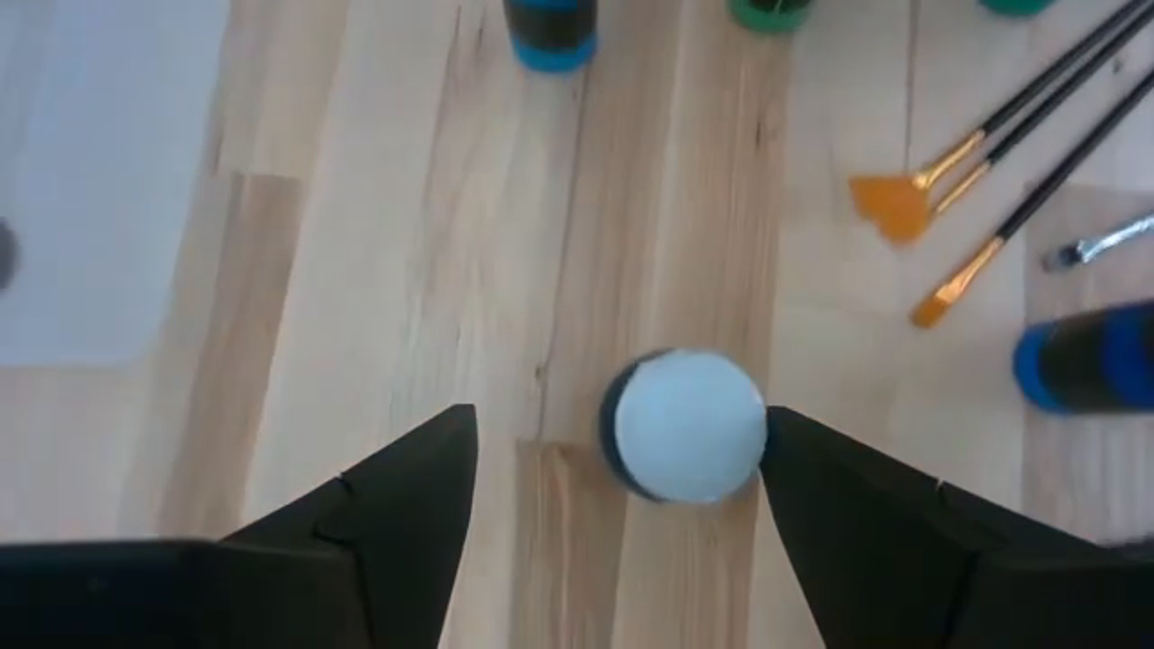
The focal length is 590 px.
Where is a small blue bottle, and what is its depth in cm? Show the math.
Pixel: (538, 35)
Opposite edges: (511, 36), (595, 36)
Span in pixels = 595 - 511 = 84 px
Physical span ≈ 3.1 cm
Depth = focal length * physical span / span in pixels = 590 * 3.1 / 84 = 21.8 cm
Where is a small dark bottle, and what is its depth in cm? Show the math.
Pixel: (1084, 357)
Opposite edges: (1083, 314), (1085, 411)
Span in pixels = sqrt((1085 - 1083)^2 + (411 - 314)^2) = 97 px
Physical span ≈ 3.0 cm
Depth = focal length * physical span / span in pixels = 590 * 3.0 / 97 = 18.2 cm
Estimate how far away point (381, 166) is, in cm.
22.0
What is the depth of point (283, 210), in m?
0.219
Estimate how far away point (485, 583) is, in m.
0.194
